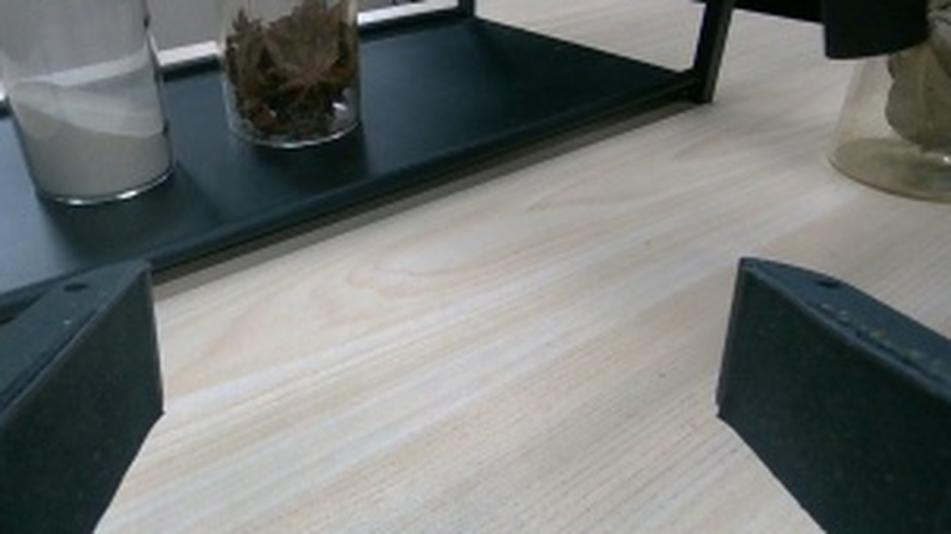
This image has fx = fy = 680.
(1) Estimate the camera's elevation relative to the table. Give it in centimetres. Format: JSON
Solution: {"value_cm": 13.2}
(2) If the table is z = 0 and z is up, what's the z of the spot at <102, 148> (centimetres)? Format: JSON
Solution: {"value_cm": 3.2}
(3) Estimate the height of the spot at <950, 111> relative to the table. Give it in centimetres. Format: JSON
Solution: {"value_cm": 3.6}
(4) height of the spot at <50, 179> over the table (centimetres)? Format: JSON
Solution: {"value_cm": 2.0}
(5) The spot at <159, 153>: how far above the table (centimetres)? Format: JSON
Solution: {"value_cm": 2.1}
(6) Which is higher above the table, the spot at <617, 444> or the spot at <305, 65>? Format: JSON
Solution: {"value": "spot at <305, 65>"}
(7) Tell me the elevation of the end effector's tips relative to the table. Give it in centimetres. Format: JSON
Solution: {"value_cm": 6.6}
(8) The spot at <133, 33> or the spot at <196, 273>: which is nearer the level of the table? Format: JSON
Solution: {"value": "spot at <196, 273>"}
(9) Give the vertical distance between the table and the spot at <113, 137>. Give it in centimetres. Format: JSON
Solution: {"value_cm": 3.5}
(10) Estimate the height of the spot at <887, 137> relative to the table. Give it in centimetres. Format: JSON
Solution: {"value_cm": 2.2}
